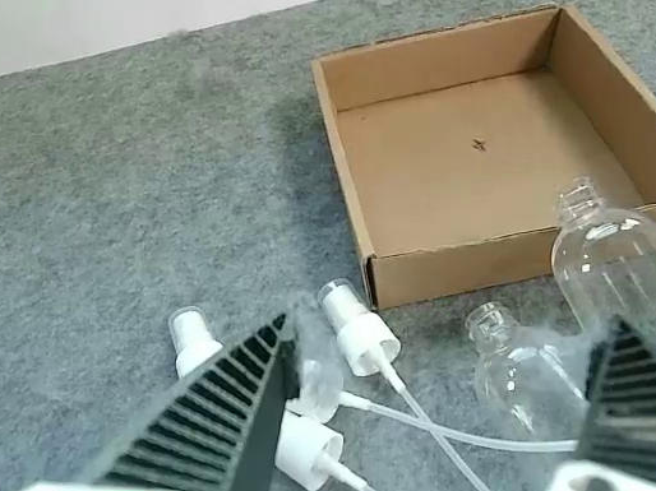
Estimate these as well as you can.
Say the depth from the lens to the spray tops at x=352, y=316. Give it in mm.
Looks like 245 mm.

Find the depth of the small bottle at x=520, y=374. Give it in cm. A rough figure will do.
24 cm.

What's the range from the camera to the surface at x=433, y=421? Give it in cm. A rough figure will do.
23 cm.

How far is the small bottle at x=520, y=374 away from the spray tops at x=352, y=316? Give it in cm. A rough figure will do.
Roughly 7 cm.

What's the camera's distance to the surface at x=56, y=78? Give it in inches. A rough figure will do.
About 17 in from the camera.

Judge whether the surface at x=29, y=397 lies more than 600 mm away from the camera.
Nope.

